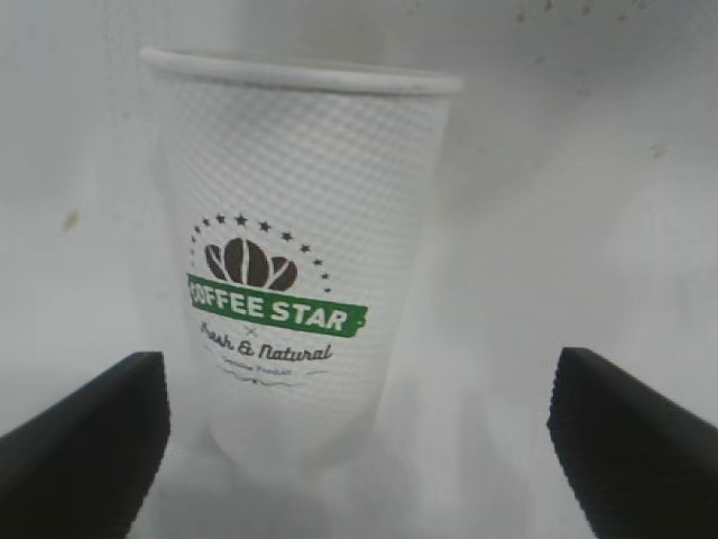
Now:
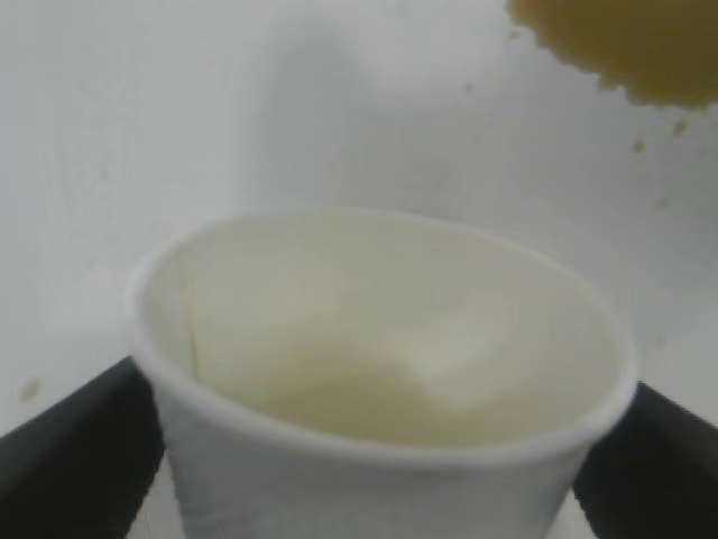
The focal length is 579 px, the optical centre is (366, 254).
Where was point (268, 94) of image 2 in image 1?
out of view
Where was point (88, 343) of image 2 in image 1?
[121, 172]
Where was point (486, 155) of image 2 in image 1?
[417, 22]
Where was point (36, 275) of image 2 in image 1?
[85, 117]
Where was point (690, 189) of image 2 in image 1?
[560, 48]
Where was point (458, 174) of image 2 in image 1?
[398, 37]
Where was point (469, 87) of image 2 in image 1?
out of view
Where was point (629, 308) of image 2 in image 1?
[520, 140]
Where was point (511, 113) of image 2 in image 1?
out of view
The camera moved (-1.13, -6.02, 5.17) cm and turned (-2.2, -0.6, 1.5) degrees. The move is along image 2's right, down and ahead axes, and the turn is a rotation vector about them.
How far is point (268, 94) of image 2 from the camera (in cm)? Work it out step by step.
In image 1: out of view, so can't triangulate
Depth by eye ≈ 13.7 cm
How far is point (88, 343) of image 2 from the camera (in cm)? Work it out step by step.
In image 1: (121, 172)
Lens distortion: small
With the camera's turn undone = (121, 172) rotated by (2.2, 0.6, -1.5) degrees = (124, 156)
Disparity in y = 156 - 343 = -187 px
Pixels from centre = 156 - 254 = -98 px
Depth = (focal length × move down - pixels from centre × move ahead) / disparity = (579 × (-6.02) - (-98) × 5.17) / (-187) = (-3485.58 - (-506.66)) / (-187) = -2978.92 / (-187) = 15.9 cm
